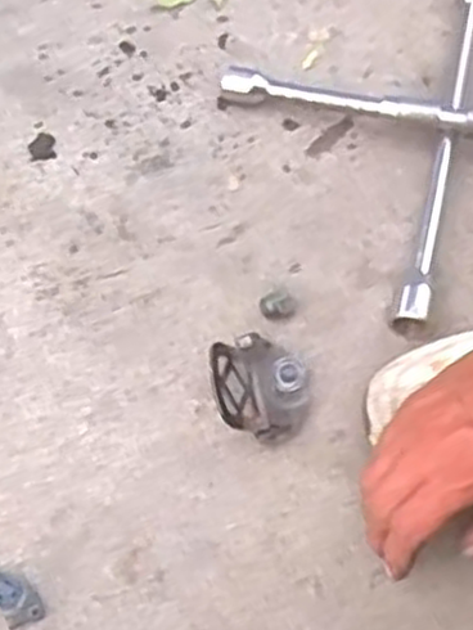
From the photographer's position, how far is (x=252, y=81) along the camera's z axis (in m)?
0.737

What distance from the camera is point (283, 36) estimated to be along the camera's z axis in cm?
79.4

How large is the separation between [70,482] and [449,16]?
1.638ft

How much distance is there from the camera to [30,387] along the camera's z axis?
63.2 centimetres

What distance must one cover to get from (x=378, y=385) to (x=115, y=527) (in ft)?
0.613

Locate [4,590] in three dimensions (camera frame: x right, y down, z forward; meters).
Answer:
(-0.136, 0.162, 0.552)

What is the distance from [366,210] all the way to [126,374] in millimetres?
222

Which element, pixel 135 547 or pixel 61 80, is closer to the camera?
pixel 135 547

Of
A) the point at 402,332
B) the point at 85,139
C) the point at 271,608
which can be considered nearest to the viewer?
the point at 271,608

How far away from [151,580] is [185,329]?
171 millimetres

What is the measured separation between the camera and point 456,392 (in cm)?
54.5

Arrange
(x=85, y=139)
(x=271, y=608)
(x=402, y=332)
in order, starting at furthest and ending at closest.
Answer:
(x=85, y=139) > (x=402, y=332) > (x=271, y=608)

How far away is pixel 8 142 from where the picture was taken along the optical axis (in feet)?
2.380

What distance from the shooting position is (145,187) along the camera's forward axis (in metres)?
0.712

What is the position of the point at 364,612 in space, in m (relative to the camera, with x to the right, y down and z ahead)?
(0.075, 0.176, 0.577)

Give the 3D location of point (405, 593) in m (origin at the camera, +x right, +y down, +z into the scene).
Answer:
(0.100, 0.166, 0.582)

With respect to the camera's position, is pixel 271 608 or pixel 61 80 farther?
pixel 61 80

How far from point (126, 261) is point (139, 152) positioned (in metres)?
0.100

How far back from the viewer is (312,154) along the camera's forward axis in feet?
2.418

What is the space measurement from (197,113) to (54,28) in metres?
0.152

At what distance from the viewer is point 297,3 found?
31.93 inches

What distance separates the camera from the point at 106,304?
663mm

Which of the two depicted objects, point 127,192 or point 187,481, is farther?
point 127,192
